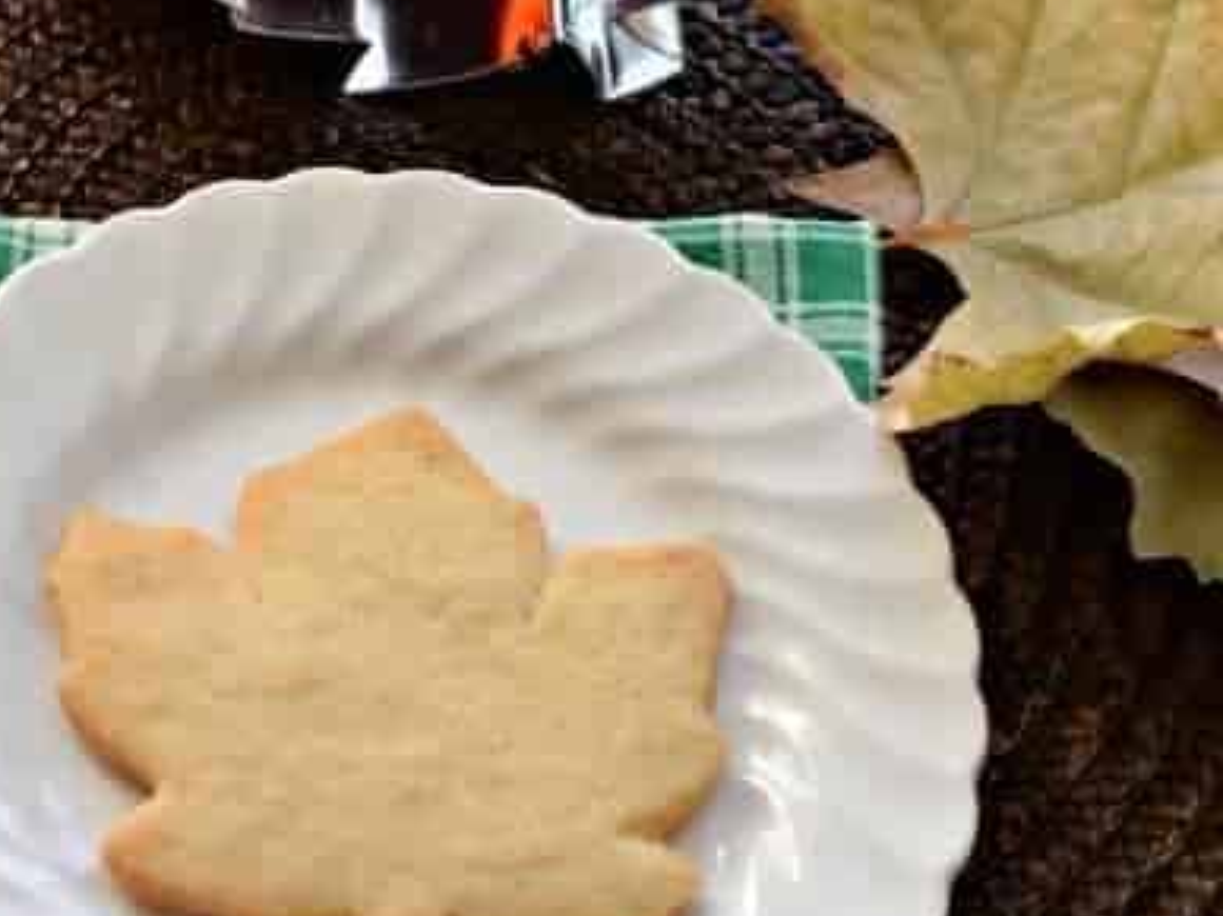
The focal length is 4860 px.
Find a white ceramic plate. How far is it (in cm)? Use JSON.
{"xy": [602, 465], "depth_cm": 73.2}
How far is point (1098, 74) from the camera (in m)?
0.763
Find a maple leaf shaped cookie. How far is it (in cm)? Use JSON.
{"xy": [396, 721], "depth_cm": 68.7}
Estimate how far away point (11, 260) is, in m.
0.755
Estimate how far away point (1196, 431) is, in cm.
73.8
